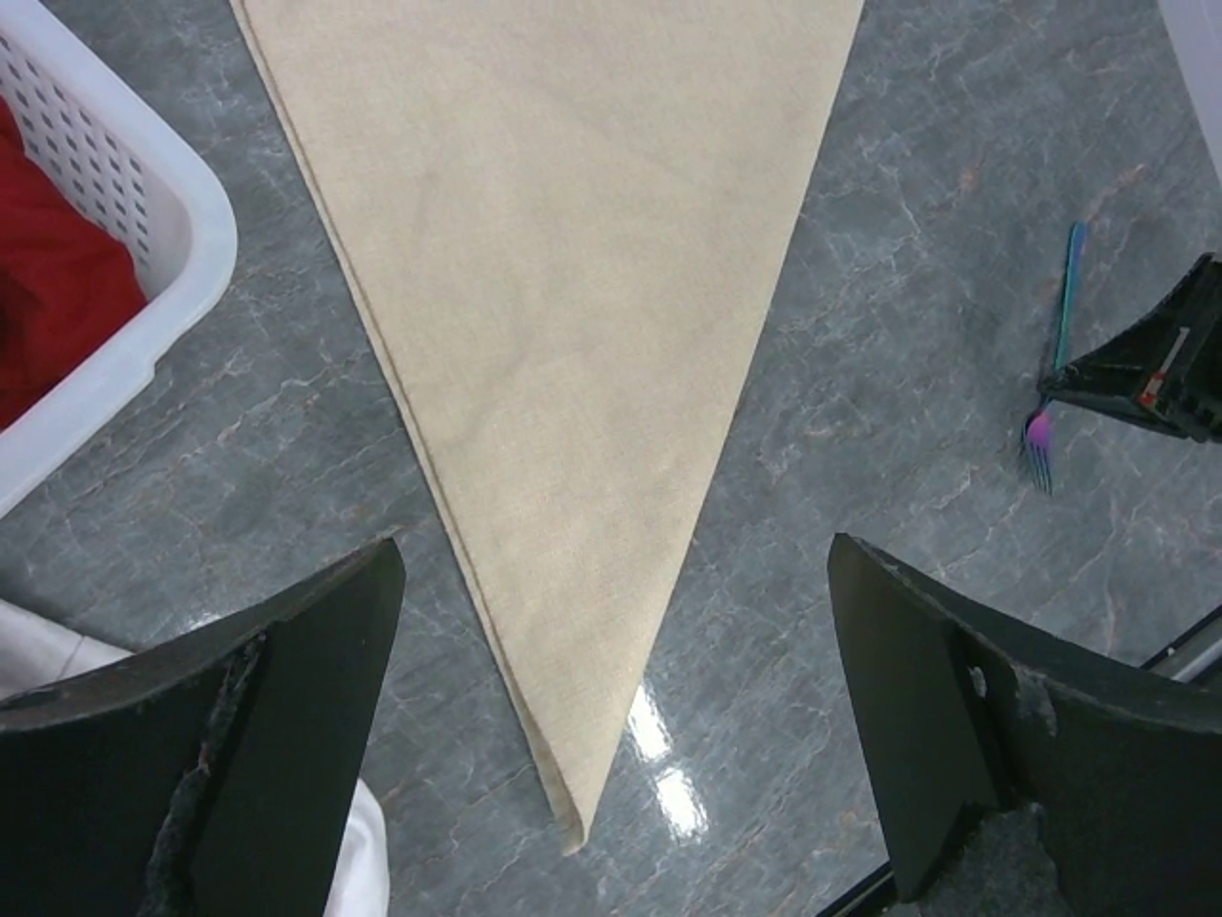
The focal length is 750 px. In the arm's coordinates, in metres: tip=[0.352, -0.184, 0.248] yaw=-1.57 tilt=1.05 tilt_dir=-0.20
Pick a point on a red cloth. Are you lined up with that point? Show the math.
Red cloth: at (69, 291)
Spot straight below the gripper: (460, 558)
Error right in the picture ≈ -0.155 m
Error up in the picture ≈ 0.099 m
Picture right, in the arm's axes = (cos(yaw), sin(yaw)) = (cos(-1.57), sin(-1.57)) = (0.001, -1.000)
Picture up, in the arm's axes = (-sin(yaw), cos(yaw)) = (1.000, 0.001)
Move = error right × picture right + error up × picture up = -0.155 × (0.001, -1.000) + 0.099 × (1.000, 0.001) = (0.099, 0.155) m
New position = tip + move = (0.352, -0.184) + (0.099, 0.155) = (0.451, -0.029) m
Distance to move = √(0.099² + 0.155²) = 0.184 m
Lined up (within 0.02 m)? 0.184 ≥ 0.02, so no
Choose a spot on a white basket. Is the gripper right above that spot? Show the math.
White basket: at (117, 161)
Spot straight below the gripper: (460, 558)
Error right in the picture ≈ -0.134 m
Error up in the picture ≈ 0.136 m
Picture right, in the arm's axes = (cos(yaw), sin(yaw)) = (cos(-1.57), sin(-1.57)) = (0.001, -1.000)
Picture up, in the arm's axes = (-sin(yaw), cos(yaw)) = (1.000, 0.001)
Move = error right × picture right + error up × picture up = -0.134 × (0.001, -1.000) + 0.136 × (1.000, 0.001) = (0.136, 0.134) m
New position = tip + move = (0.352, -0.184) + (0.136, 0.134) = (0.488, -0.050) m
Distance to move = √(0.136² + 0.134²) = 0.191 m
Lined up (within 0.02 m)? 0.191 ≥ 0.02, so no
